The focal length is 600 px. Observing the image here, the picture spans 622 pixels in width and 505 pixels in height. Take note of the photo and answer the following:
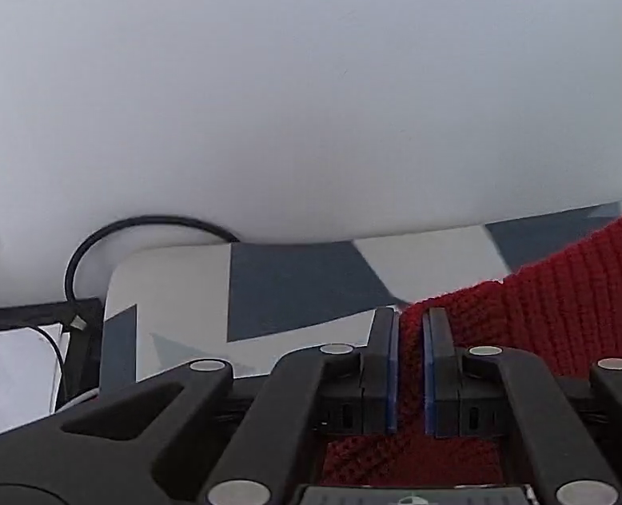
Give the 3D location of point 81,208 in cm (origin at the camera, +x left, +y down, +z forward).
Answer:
(16.1, -2.7, 39.7)

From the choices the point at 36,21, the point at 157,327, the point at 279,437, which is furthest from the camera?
the point at 157,327

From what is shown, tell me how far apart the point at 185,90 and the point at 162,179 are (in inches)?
2.56

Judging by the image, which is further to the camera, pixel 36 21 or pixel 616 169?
pixel 616 169

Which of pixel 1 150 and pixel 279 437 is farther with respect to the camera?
pixel 1 150

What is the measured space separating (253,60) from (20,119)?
0.161 meters

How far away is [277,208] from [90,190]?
13.1 cm

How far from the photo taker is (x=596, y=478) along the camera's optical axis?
0.204 ft

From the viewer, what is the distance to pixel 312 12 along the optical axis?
327mm

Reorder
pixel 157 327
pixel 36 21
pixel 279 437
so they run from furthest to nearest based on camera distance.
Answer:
pixel 157 327, pixel 36 21, pixel 279 437

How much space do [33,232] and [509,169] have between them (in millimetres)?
345

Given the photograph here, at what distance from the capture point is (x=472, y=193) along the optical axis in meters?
0.409

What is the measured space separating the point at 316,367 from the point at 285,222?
1.036 ft

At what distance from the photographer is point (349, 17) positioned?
33.0 centimetres

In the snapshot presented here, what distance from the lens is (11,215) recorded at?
397 mm

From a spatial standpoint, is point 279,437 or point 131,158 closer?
point 279,437

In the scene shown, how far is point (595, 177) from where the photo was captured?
0.405 meters

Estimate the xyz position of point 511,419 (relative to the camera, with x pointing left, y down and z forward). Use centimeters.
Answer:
(-2.9, 2.5, 8.3)

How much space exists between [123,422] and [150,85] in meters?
0.299

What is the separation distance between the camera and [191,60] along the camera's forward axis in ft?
1.118

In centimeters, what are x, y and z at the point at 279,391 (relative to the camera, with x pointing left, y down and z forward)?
(0.5, 2.2, 9.2)

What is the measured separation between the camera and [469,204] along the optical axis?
1.359ft

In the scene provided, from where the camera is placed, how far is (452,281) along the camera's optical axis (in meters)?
0.380
